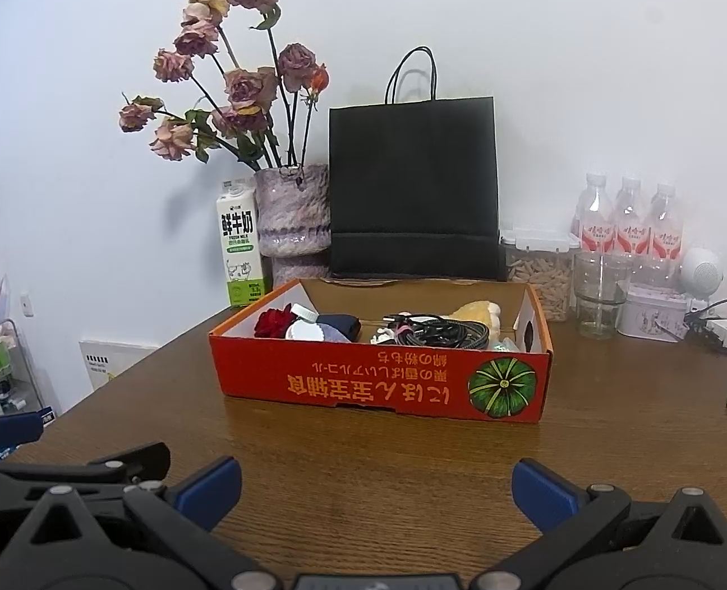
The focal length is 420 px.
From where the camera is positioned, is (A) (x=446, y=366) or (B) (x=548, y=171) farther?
(B) (x=548, y=171)

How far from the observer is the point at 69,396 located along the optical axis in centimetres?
129.8

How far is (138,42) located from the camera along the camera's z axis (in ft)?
2.572

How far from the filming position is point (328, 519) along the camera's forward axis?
24.8 centimetres

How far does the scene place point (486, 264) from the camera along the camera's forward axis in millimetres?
574

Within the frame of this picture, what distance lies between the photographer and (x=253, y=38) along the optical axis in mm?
700

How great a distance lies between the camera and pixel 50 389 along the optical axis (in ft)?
4.424

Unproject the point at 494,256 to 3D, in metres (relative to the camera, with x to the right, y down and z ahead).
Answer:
(0.182, -0.058, 0.566)

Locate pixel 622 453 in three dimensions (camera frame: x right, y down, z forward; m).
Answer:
(0.215, 0.122, 0.277)

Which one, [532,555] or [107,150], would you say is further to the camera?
[107,150]

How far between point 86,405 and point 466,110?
62.5cm

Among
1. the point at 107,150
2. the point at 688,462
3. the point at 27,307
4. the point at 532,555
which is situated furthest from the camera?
the point at 27,307

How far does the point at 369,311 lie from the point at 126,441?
1.192 ft

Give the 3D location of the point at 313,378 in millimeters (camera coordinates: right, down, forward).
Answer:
(-47, 77, 380)

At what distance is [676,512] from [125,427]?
45.5 cm

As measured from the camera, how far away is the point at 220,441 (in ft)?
1.127

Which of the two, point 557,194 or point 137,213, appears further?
point 137,213

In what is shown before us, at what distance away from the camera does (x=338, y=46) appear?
657 millimetres

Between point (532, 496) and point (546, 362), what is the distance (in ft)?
0.748

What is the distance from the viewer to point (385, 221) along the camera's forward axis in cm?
61.6

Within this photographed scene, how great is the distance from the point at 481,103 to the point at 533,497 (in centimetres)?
52.7

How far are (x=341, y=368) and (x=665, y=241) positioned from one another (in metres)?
0.535

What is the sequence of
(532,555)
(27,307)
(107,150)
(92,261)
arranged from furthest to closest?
(27,307)
(92,261)
(107,150)
(532,555)
